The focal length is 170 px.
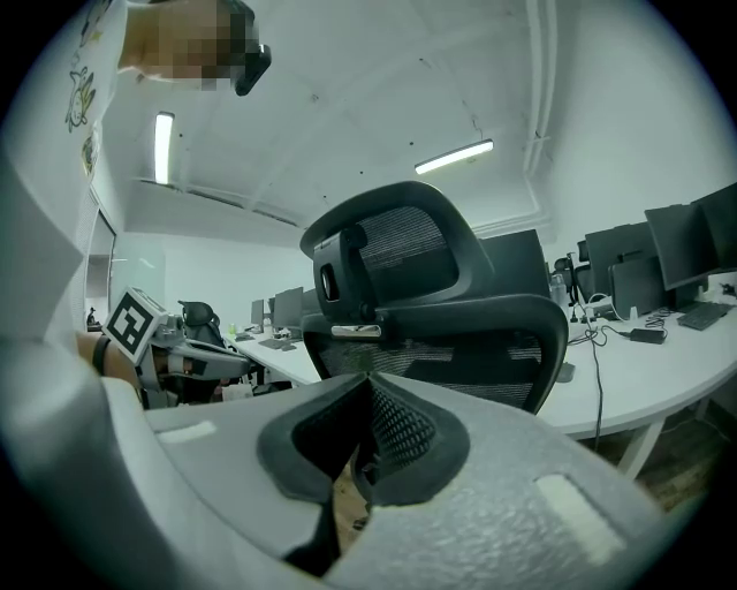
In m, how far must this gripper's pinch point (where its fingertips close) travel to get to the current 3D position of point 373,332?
0.11

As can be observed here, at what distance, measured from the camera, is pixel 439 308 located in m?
0.19

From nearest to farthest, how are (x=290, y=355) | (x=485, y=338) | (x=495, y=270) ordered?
(x=485, y=338) → (x=495, y=270) → (x=290, y=355)

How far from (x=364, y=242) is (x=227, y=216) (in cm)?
384.4

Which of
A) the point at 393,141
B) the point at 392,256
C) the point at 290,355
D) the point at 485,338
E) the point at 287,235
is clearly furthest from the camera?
the point at 287,235

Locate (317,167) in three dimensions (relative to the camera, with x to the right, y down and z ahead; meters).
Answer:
(-0.849, -2.003, 2.428)

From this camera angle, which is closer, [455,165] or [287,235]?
[455,165]

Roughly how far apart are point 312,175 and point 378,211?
317.7cm

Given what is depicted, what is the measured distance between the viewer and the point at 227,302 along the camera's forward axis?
8.254 feet

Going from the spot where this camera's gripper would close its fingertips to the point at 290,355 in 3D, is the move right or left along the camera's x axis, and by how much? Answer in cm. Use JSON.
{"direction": "left", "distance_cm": 45.4}

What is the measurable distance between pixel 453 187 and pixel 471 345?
3352 mm

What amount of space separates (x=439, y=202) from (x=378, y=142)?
109.61 inches

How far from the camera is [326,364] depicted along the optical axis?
1.405ft

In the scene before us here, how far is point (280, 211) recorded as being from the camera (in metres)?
3.33

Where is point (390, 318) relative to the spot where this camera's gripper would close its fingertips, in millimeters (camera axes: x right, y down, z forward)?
(34, -17, 111)

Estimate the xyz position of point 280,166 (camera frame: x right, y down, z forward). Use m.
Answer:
(-1.414, -1.973, 2.243)

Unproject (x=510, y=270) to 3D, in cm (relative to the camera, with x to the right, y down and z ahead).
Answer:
(48.9, -7.0, 50.4)

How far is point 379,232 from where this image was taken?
0.743 feet

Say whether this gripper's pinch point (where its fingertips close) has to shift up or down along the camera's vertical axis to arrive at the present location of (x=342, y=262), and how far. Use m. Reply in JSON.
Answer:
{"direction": "up", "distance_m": 0.087}

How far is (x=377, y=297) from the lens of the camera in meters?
0.26

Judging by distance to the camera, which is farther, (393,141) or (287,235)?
(287,235)

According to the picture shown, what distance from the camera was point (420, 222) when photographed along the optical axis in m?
0.21

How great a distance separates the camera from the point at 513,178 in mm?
2042

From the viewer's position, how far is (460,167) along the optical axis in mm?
2389

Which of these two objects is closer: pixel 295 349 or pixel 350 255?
pixel 350 255

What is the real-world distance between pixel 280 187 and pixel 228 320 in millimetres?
2532

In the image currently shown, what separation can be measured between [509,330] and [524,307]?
0.094 ft
